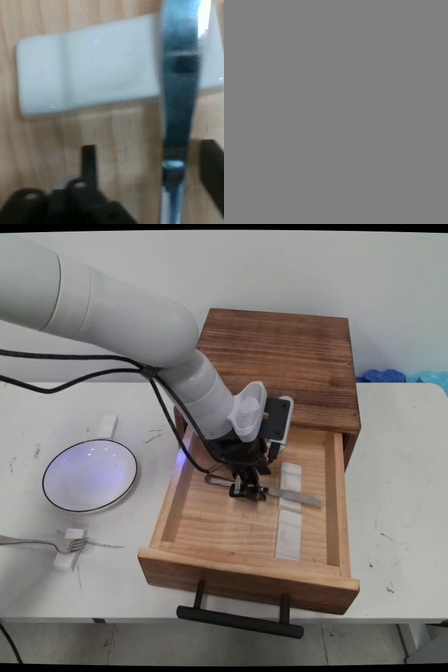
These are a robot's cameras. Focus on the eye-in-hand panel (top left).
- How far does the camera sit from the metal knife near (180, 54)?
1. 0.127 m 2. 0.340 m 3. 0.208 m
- 3.
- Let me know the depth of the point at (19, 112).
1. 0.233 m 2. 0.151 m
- 1.
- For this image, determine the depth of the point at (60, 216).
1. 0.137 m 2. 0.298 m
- 1.
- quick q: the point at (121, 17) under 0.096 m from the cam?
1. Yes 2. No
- 2.
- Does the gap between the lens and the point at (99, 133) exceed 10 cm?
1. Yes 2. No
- 1.
